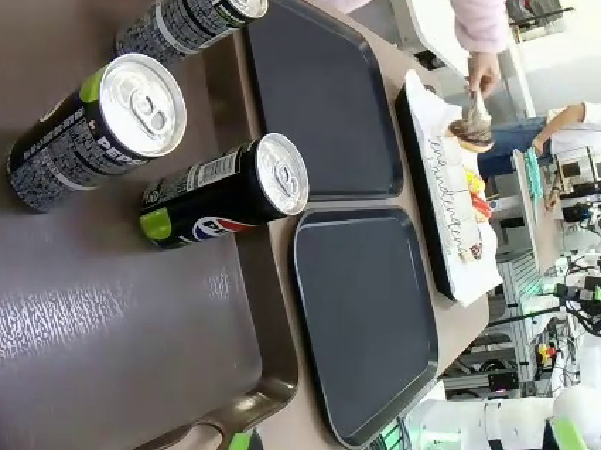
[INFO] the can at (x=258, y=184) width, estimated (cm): 4.6
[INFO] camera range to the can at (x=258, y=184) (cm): 28.2
